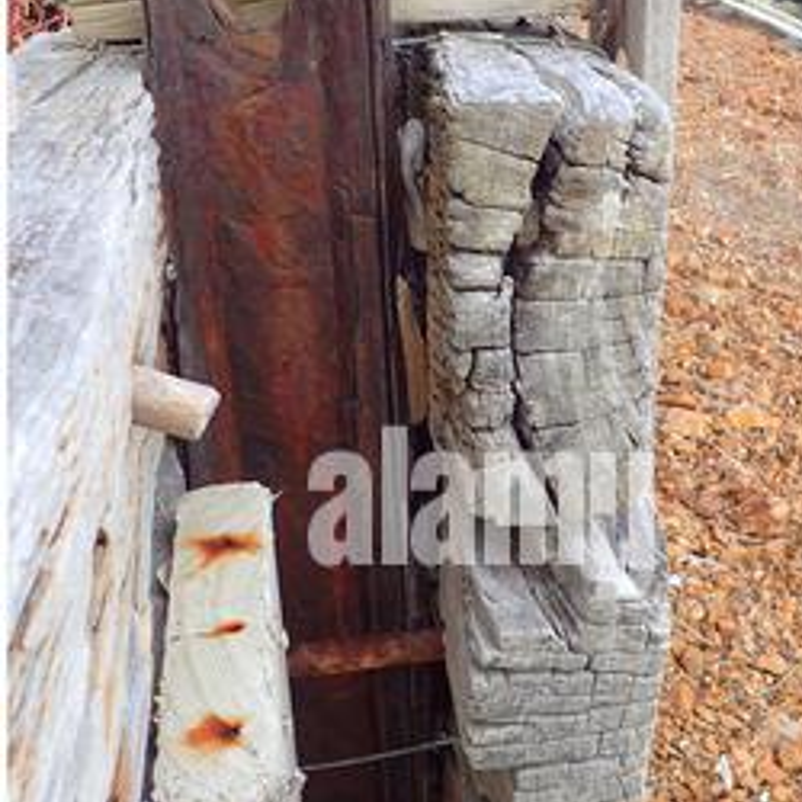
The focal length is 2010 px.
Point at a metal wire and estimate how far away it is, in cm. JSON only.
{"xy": [386, 755], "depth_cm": 190.9}
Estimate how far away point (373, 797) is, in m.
1.96
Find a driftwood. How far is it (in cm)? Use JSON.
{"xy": [553, 623], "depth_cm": 161.6}
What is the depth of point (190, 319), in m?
1.70
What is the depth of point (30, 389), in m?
1.22
